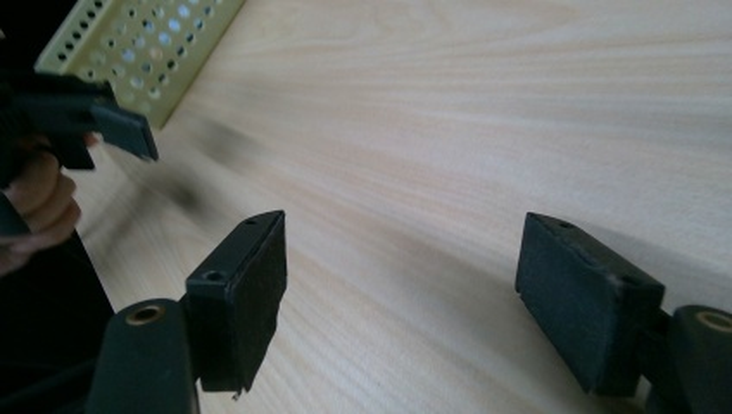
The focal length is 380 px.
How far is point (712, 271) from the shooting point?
9.1 centimetres

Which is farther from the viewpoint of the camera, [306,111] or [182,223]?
[182,223]

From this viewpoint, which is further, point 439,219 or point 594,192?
point 439,219

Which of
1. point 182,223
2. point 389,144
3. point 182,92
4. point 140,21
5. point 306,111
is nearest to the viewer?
point 389,144

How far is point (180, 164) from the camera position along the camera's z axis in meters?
0.30

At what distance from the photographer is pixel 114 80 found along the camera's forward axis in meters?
0.31

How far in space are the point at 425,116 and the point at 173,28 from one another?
0.919ft

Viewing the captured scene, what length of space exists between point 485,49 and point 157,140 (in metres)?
0.31

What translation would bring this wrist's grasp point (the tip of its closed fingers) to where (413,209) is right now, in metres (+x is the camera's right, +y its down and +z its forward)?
(0.010, -0.005, 0.037)

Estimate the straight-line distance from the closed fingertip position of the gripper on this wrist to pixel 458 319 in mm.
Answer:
38

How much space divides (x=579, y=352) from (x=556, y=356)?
0.129 feet

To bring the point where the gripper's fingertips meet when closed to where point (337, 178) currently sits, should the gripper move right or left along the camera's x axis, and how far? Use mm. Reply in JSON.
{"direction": "left", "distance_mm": 22}

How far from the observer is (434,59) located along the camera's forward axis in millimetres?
178

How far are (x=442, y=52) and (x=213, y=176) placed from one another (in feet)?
0.56

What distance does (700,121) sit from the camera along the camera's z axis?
105mm

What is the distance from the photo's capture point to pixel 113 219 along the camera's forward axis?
336 mm

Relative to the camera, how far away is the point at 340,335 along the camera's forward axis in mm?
145

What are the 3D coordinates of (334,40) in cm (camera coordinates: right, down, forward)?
(-2.0, -10.5, 23.7)

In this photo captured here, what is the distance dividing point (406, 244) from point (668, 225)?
80 millimetres

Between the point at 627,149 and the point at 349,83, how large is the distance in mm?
140

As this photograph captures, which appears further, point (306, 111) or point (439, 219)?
point (306, 111)

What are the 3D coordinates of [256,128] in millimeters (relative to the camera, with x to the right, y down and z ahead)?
(-73, -52, 249)

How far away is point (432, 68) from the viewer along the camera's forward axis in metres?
0.18

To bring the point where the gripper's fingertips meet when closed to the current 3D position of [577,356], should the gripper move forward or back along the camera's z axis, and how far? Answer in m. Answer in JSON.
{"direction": "back", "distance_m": 0.044}

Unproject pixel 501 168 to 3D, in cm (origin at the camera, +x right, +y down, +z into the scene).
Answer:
(4.9, -1.4, 13.5)

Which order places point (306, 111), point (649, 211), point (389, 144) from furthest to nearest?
point (306, 111), point (389, 144), point (649, 211)

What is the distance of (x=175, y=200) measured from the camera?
0.28 m
